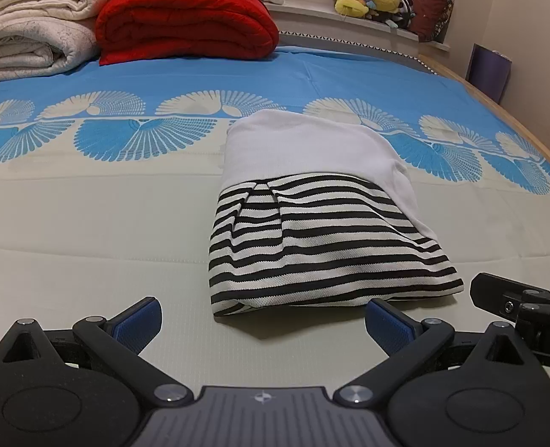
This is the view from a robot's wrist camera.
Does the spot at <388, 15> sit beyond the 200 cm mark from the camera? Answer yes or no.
No.
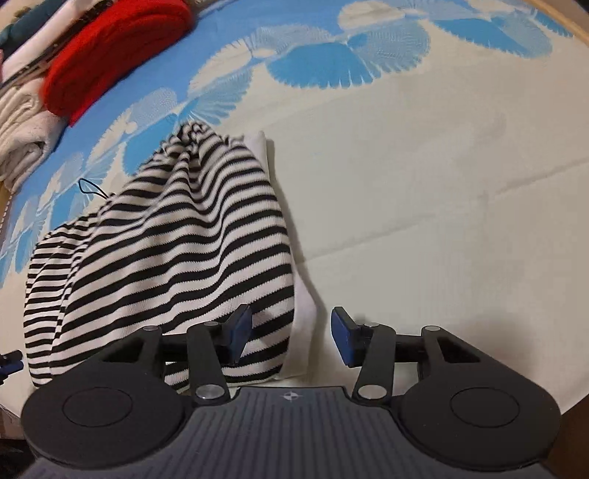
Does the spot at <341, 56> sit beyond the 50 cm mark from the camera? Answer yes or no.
No.
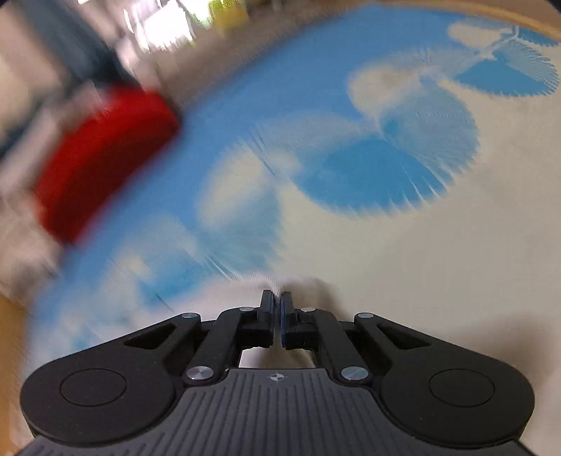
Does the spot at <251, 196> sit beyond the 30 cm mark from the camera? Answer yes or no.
Yes.
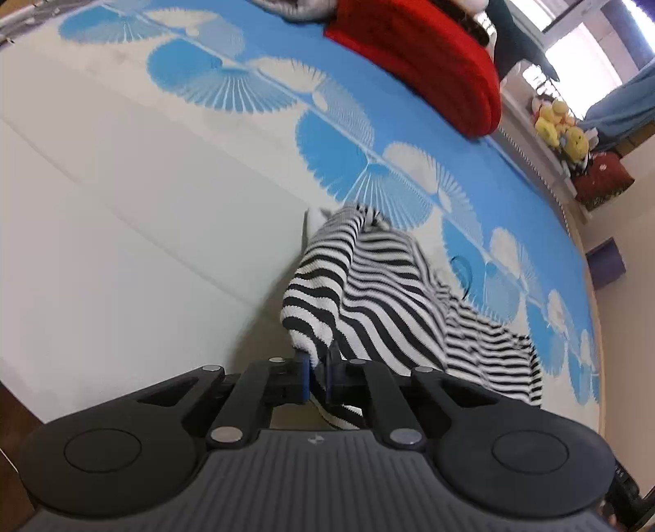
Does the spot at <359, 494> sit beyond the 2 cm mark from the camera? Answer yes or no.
Yes.
